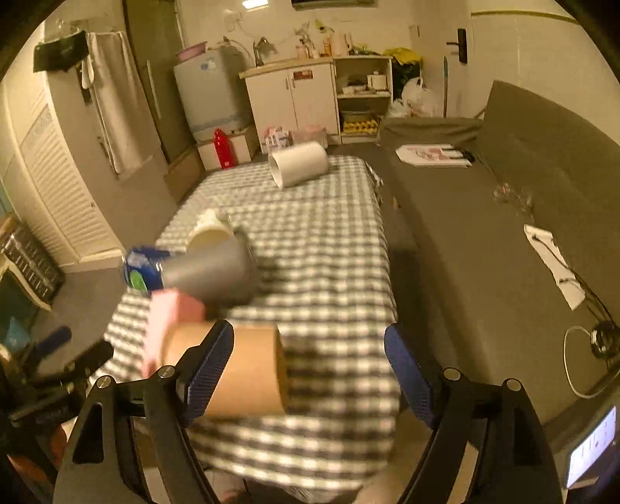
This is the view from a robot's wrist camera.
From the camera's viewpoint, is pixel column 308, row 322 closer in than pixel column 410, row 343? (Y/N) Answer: N
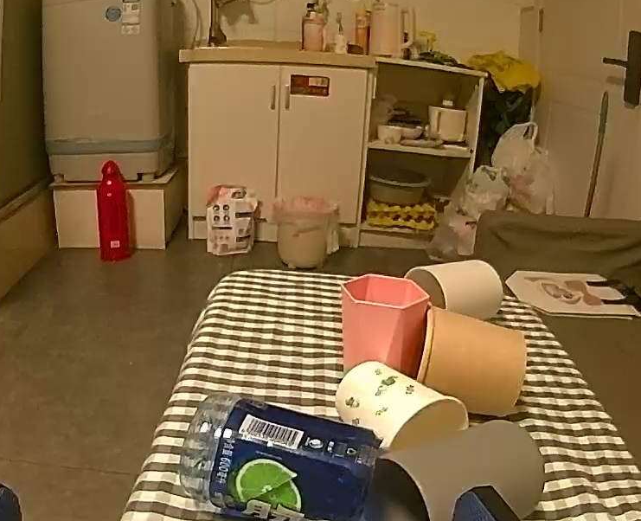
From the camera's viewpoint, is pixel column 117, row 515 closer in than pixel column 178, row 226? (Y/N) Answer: Y
